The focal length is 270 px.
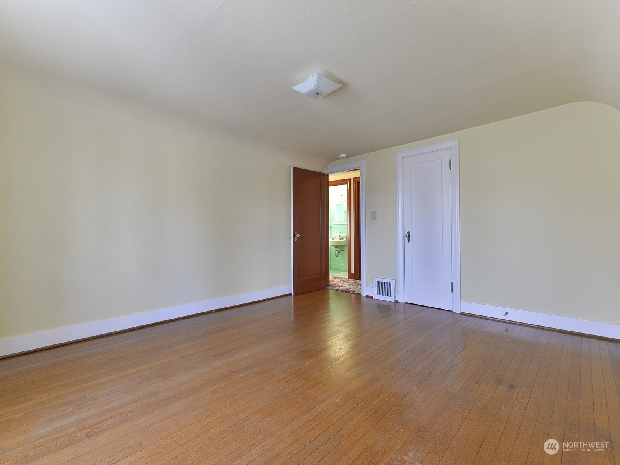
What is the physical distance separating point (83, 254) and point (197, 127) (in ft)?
6.73

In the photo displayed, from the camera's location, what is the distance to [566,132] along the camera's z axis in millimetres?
3090

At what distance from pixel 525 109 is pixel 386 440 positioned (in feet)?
12.2

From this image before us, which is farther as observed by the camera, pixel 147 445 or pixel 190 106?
pixel 190 106

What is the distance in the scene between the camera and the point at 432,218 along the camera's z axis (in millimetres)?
4141

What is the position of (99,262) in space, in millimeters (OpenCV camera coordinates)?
(-2330, 327, 3025)

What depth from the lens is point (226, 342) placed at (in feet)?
9.48

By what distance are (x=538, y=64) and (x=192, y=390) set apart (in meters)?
3.81

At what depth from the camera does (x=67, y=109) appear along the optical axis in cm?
281

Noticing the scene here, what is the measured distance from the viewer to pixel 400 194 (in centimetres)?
448

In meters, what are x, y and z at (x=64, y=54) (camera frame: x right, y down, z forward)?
(-1.99, -1.44, 2.22)

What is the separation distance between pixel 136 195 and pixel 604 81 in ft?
16.1

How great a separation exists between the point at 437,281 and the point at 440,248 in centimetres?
50

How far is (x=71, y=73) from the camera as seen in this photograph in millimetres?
2504

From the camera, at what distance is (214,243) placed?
406 centimetres

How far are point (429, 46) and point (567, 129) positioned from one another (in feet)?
7.31

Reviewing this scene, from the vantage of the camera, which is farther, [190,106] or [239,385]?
[190,106]

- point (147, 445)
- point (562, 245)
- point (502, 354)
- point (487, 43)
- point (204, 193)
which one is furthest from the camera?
point (204, 193)

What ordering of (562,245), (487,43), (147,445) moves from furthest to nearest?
(562,245)
(487,43)
(147,445)

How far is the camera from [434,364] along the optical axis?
2369 mm

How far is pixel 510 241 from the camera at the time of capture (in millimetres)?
3465

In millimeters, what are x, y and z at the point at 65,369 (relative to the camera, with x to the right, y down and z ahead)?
(-2083, 1166, 2332)
